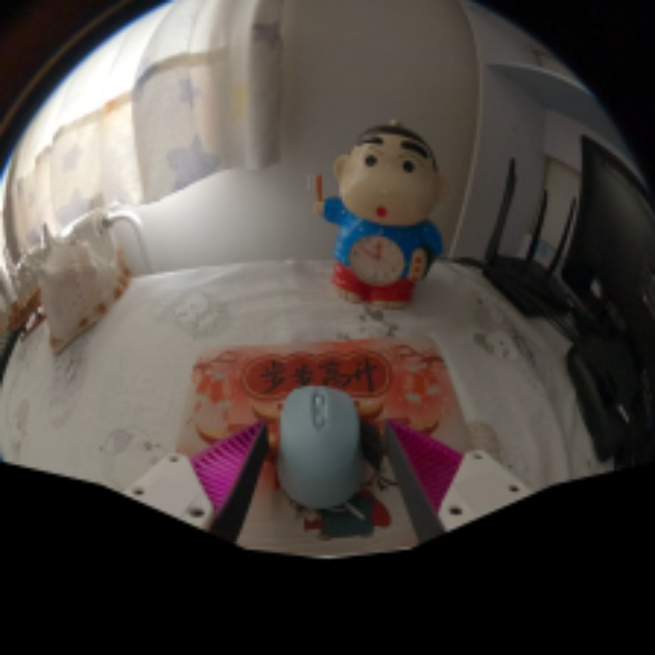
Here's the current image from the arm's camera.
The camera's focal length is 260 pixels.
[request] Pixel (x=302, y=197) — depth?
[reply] about 0.50m
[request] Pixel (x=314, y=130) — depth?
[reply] about 0.40m
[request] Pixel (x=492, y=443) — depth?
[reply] about 0.19m
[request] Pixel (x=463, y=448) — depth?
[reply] about 0.19m
